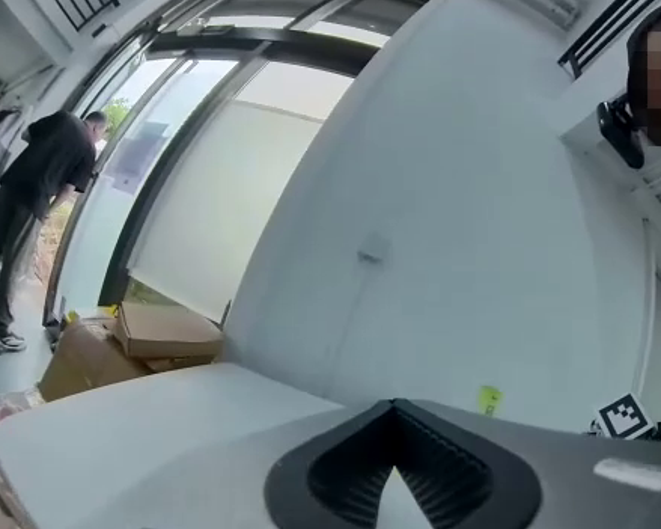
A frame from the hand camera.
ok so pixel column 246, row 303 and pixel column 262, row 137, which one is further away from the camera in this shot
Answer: Pixel column 262, row 137.
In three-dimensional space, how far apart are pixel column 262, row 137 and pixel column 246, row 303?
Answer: Approx. 39.8 in.
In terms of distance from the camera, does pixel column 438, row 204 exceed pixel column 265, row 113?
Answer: No.
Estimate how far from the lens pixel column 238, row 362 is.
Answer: Approx. 27.7 in.
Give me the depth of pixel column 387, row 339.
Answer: Approx. 27.9 in.
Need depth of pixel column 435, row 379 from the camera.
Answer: Approx. 26.2 in.
